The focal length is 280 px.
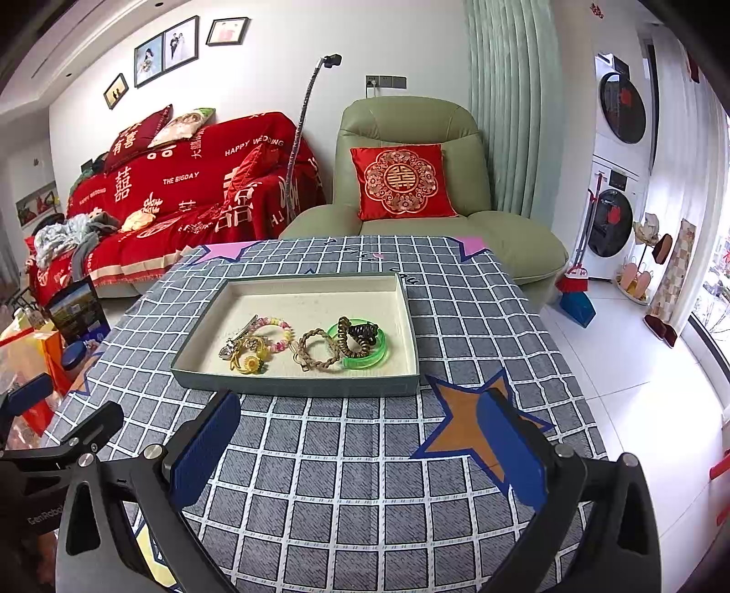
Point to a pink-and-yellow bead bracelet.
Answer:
(279, 323)

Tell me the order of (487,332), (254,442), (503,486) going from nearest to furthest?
1. (503,486)
2. (254,442)
3. (487,332)

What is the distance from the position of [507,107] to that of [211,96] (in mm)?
1880

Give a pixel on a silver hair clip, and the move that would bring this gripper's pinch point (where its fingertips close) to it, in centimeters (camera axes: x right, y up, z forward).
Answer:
[245,329], offset (-15.3, 1.2, 23.0)

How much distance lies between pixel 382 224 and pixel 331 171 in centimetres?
86.1

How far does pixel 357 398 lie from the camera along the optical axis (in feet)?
0.958

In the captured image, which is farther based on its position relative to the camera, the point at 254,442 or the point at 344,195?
the point at 344,195

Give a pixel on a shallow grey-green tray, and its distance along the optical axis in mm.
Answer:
[297, 386], 279 mm

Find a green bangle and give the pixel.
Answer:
(367,361)

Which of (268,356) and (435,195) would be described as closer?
(268,356)

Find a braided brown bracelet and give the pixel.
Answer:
(317, 349)

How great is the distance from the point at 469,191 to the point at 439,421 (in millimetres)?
1209

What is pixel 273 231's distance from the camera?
1008 millimetres

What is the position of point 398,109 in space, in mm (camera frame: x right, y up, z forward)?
(204, 1003, 1120)

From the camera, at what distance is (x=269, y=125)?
4.410 ft

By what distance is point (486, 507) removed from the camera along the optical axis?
0.183m

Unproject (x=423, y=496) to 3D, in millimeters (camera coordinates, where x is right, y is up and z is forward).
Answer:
(57, -160, 200)

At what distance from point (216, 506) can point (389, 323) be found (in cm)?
31.4

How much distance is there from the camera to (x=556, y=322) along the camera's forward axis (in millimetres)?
1253

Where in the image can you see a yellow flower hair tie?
(249, 361)

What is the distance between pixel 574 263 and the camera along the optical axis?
3.912 feet

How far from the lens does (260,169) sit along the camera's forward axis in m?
1.110

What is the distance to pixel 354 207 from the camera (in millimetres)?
1178
